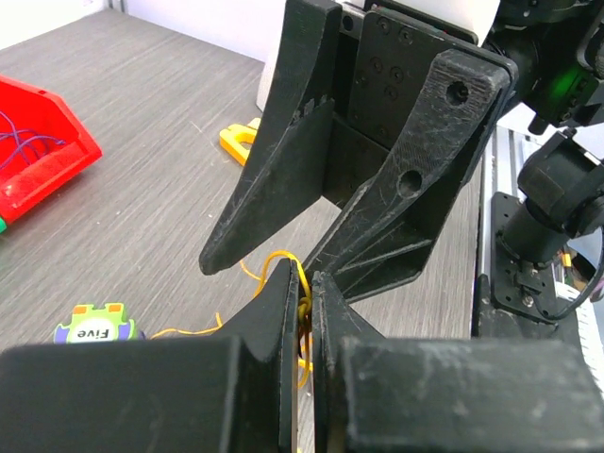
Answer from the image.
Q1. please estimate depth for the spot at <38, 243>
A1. 0.378 meters.

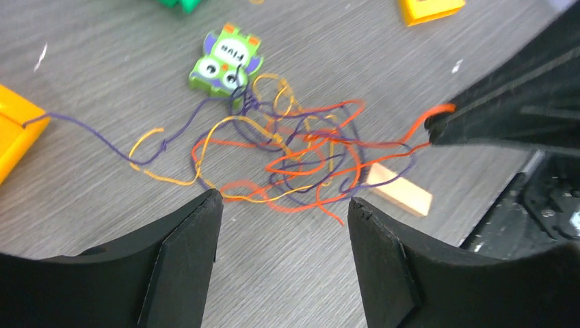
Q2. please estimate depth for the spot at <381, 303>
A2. 0.096 meters.

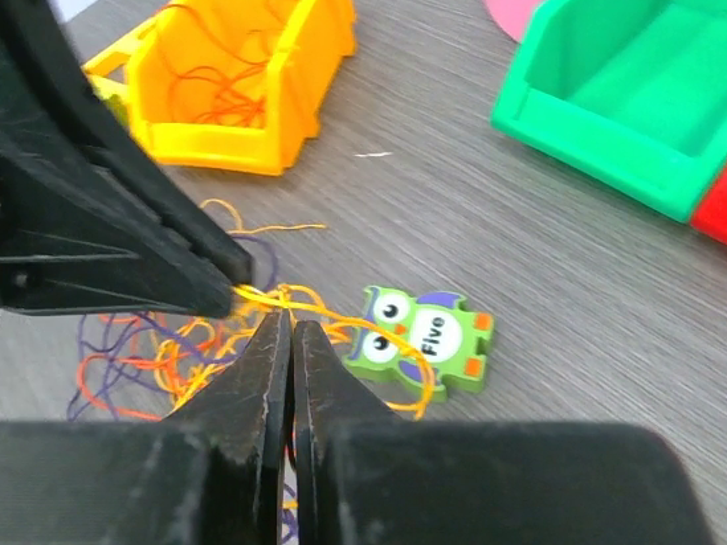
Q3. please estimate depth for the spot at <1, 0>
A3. 0.143 meters.

